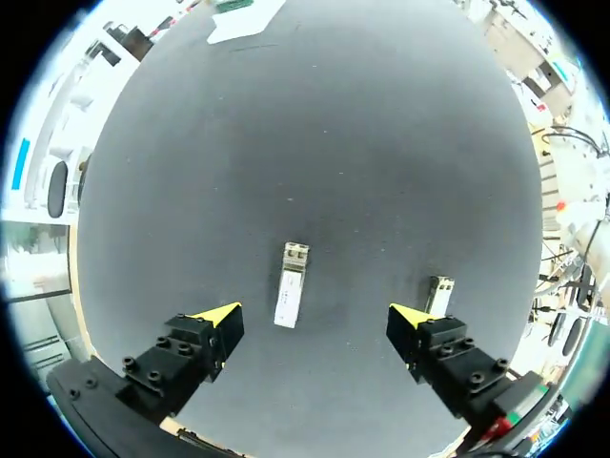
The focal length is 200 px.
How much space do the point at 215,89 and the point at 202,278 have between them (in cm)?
17.3

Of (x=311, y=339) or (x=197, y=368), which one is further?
(x=311, y=339)

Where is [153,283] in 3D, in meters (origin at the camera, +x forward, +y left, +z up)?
(0.131, 0.141, -0.045)

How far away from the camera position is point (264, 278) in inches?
4.95

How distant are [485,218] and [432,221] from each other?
5.6 centimetres

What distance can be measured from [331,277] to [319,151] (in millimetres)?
84

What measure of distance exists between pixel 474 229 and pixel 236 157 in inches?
7.34

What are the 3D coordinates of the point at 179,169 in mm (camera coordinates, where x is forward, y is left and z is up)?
(136, 114, 54)

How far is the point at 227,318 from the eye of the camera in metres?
0.083

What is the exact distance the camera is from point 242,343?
0.123 meters

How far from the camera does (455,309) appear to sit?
0.115 metres

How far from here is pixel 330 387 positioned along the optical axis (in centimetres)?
11.7

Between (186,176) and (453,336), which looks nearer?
(453,336)

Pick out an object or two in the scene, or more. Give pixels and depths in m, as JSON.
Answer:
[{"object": "optical module", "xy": [291, 284], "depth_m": 0.120}]

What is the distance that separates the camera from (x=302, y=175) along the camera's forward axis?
12.8 cm

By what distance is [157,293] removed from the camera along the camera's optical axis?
0.130 meters

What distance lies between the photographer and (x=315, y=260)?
12.4 centimetres
